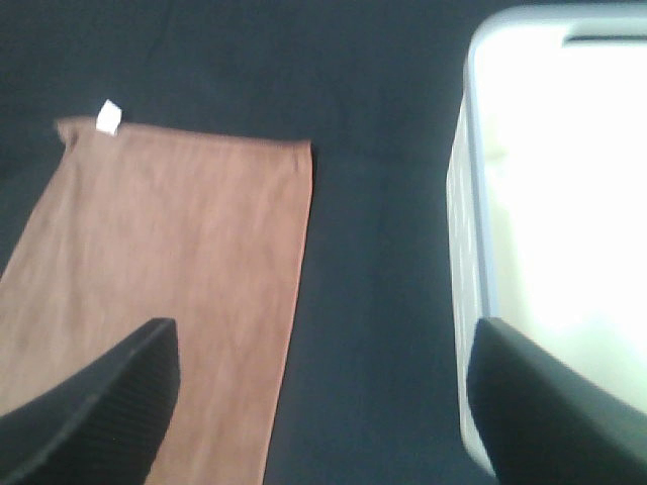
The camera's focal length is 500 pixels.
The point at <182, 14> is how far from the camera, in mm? 658 millimetres
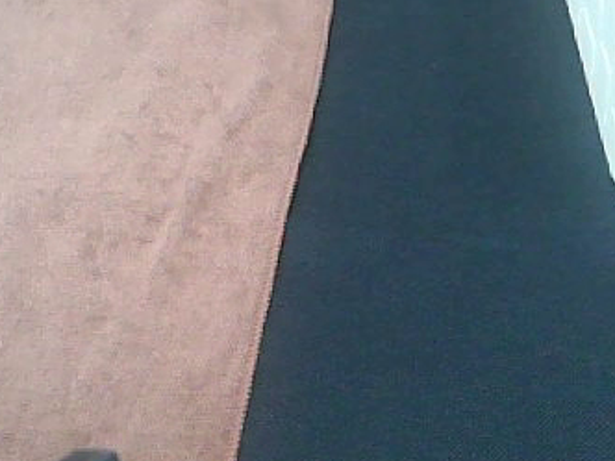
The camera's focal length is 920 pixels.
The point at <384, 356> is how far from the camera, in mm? 416 millimetres
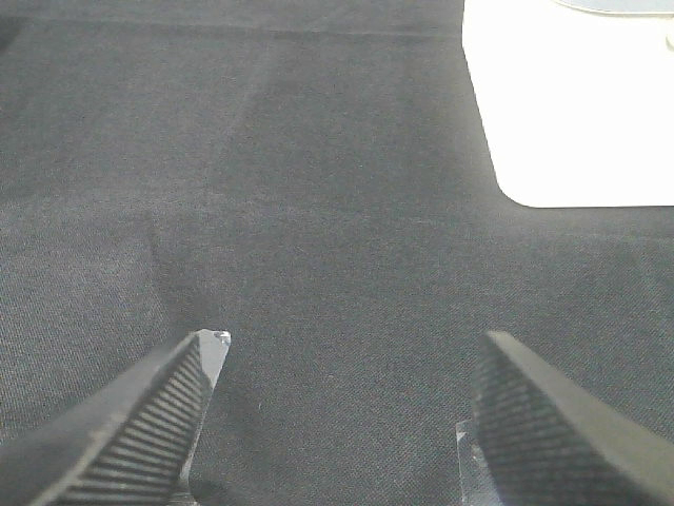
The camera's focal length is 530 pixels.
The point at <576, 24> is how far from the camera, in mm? 333 millimetres
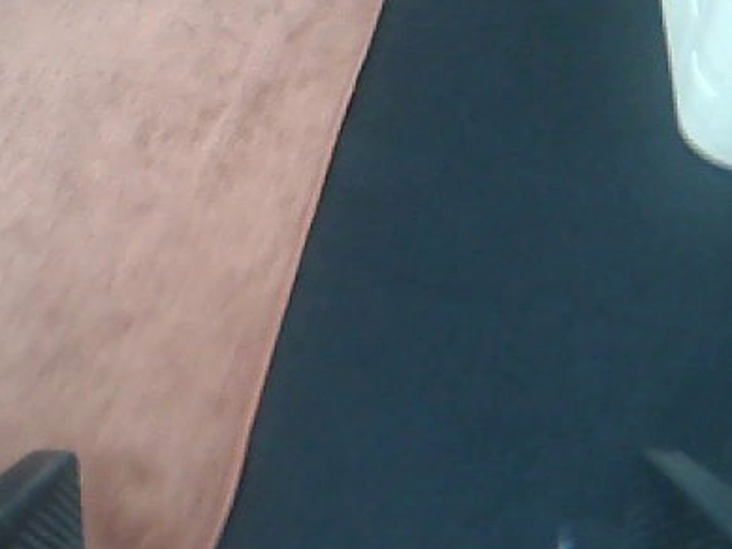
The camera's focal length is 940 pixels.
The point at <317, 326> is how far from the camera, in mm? 411 millimetres
